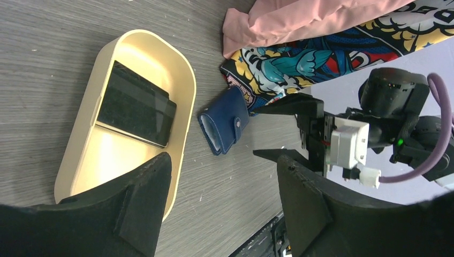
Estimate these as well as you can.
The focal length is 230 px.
If you compare how far the colourful fabric at (271,70) and the card holder at (224,118) are from the gripper's fingertips, which one is closer?
The card holder.
Tell me: which way should the gripper move sideways to line up with the tan oval tray at (104,153), left or right?
Left.
Would you say the pink garment at (281,21) sits to the left of the claw?
No.
The tan oval tray at (104,153) stays put; to reach it, must the card holder at (224,118) move farther from the camera or closer to it?
Closer.
In the image, should the colourful fabric at (271,70) move up or down to reach the tan oval tray at (104,153)?
Down.
